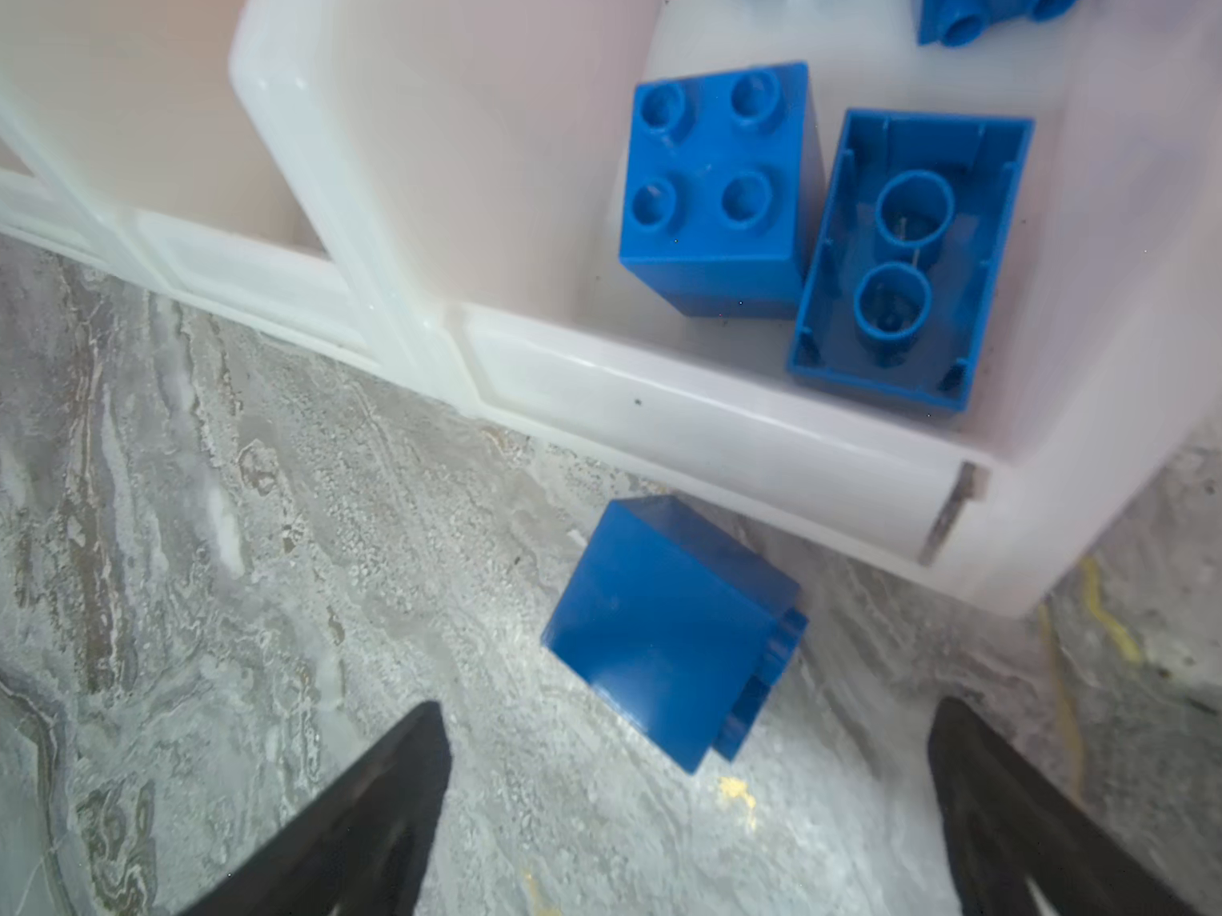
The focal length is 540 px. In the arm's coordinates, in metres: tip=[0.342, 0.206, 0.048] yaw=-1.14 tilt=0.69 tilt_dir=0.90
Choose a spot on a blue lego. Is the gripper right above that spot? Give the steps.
Blue lego: pixel (676, 627)
Where the gripper would land: (684, 724)
Gap right in the image ~ -0.002 m
Gap up in the image ~ 0.015 m
Image right, in the arm's axes = (cos(yaw), sin(yaw)) = (cos(-1.14), sin(-1.14)) = (0.418, -0.909)
Image up, in the arm's axes = (-sin(yaw), cos(yaw)) = (0.909, 0.418)
Move = gap right * image right + gap up * image up = -0.002 * (0.418, -0.909) + 0.015 * (0.909, 0.418) = (0.013, 0.008) m
New position = tip + move = (0.342, 0.206) + (0.013, 0.008) = (0.355, 0.214) m
Distance to move = sqrt(0.013**2 + 0.008**2) = 0.015 m
Lined up (within 0.02 m)? 0.015 < 0.02, so yes
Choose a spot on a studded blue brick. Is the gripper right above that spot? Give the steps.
Studded blue brick: pixel (724, 167)
Where the gripper would land: (684, 724)
Gap right in the image ~ 0.013 m
Gap up in the image ~ 0.090 m
Image right, in the arm's axes = (cos(yaw), sin(yaw)) = (cos(-1.14), sin(-1.14)) = (0.418, -0.909)
Image up, in the arm's axes = (-sin(yaw), cos(yaw)) = (0.909, 0.418)
Move = gap right * image right + gap up * image up = 0.013 * (0.418, -0.909) + 0.090 * (0.909, 0.418) = (0.087, 0.026) m
New position = tip + move = (0.342, 0.206) + (0.087, 0.026) = (0.429, 0.232) m
Distance to move = sqrt(0.087**2 + 0.026**2) = 0.091 m
Lined up (within 0.02 m)? 0.091 >= 0.02, so no
